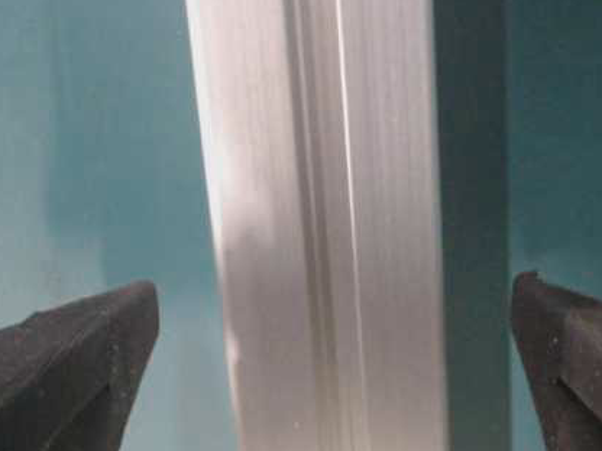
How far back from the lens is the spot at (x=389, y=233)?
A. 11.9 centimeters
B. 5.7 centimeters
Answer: A
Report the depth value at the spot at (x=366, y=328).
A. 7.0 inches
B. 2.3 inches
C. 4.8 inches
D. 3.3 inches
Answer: C
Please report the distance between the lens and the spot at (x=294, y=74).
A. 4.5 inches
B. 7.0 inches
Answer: A
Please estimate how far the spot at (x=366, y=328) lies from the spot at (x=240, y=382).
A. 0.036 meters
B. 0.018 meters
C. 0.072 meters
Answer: B
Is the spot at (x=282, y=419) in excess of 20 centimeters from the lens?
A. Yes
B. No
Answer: B
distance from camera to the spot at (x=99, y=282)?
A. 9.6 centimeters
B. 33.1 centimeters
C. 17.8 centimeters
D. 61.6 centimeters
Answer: C
